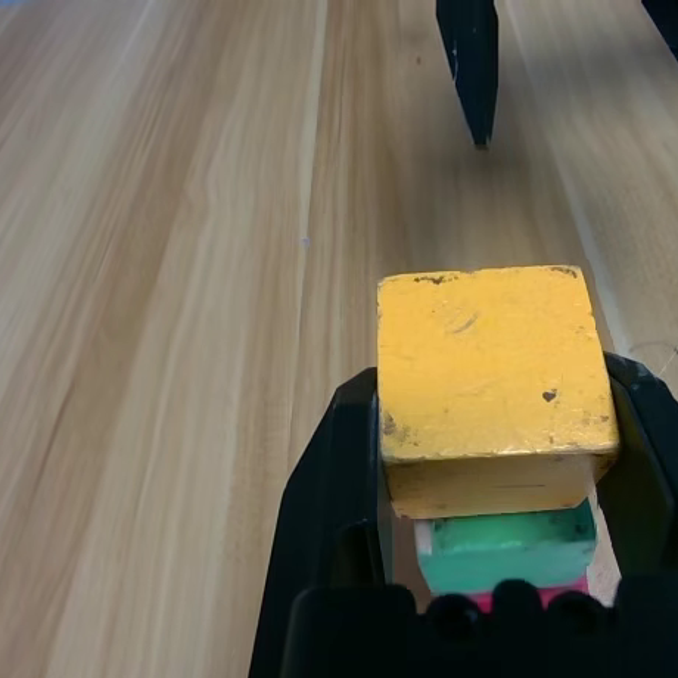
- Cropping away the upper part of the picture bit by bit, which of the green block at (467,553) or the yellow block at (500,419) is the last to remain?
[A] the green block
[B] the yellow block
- A
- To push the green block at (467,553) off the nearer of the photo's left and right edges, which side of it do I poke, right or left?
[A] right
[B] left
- B
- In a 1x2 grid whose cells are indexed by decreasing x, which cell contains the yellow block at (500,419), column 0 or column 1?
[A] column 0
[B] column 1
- A
